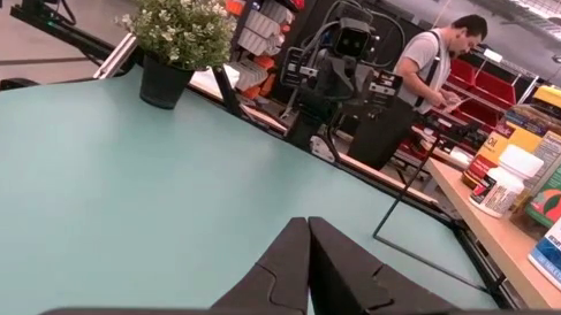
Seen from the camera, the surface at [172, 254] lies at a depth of 332 millimetres.
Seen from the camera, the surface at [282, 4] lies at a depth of 2813 millimetres.
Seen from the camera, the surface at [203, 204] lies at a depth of 432 millimetres.
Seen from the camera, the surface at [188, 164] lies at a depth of 500 millimetres.
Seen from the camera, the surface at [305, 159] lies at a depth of 745 millimetres.
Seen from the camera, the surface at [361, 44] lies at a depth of 564 millimetres.
